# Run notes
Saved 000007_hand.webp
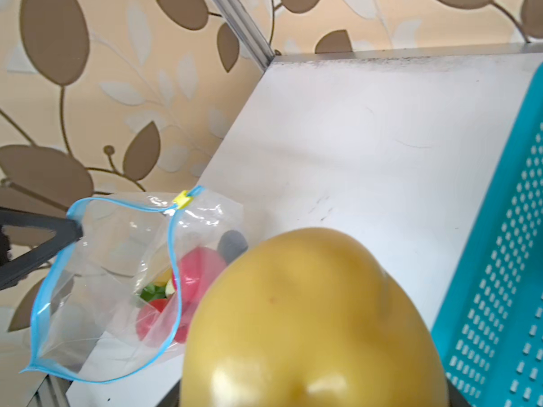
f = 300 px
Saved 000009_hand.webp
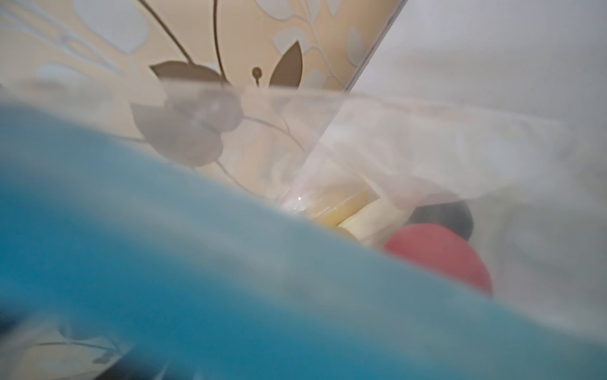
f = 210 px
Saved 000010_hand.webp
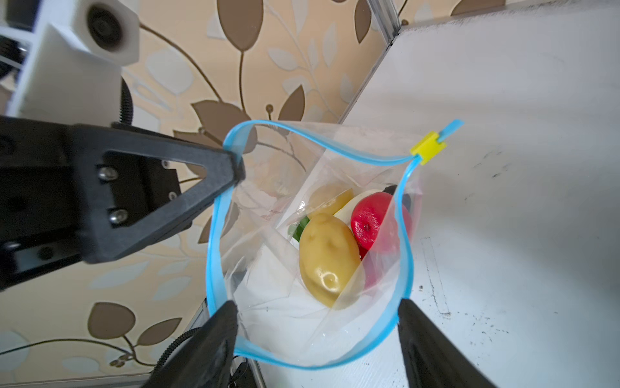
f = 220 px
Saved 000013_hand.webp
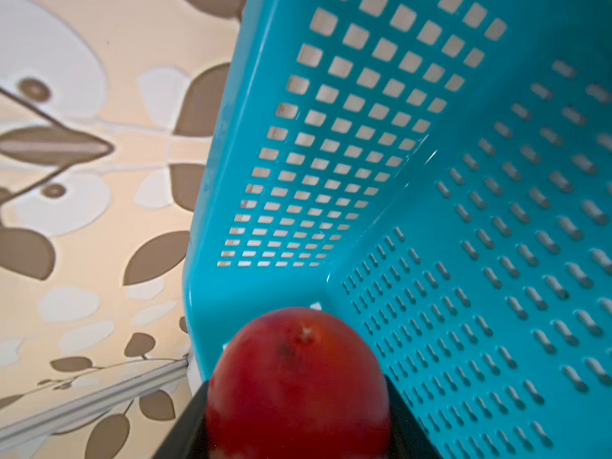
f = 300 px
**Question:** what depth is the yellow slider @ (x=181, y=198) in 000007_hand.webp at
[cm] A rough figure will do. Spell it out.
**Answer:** Twenty-five centimetres.

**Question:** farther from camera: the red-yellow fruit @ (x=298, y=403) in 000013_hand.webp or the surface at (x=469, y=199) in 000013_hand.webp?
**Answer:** The surface at (x=469, y=199) in 000013_hand.webp.

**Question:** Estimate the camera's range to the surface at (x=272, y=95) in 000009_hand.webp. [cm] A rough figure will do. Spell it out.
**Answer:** Thirty-eight centimetres.

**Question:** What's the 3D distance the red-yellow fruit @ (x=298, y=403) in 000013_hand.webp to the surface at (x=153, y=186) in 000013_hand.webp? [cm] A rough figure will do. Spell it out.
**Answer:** Thirty centimetres.

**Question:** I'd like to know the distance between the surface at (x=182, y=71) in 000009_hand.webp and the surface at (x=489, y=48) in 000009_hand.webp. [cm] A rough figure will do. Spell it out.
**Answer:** Forty-one centimetres.

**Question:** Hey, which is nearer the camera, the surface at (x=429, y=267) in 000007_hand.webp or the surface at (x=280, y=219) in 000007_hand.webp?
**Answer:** The surface at (x=429, y=267) in 000007_hand.webp.

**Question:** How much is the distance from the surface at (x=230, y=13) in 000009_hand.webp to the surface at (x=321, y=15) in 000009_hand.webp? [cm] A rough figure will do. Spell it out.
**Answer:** Sixteen centimetres.

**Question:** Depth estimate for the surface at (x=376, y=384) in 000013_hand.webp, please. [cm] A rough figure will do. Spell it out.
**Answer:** Eight centimetres.

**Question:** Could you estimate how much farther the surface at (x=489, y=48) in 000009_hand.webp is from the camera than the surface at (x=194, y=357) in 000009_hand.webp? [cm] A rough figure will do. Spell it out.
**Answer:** Eighteen centimetres.

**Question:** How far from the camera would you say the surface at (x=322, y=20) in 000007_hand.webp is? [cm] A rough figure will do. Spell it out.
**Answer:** Fifty-five centimetres.

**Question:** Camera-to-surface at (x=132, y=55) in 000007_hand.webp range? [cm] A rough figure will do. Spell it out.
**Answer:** Fifty-eight centimetres.

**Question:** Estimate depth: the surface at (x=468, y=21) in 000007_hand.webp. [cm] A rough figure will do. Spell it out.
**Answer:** Thirty-nine centimetres.

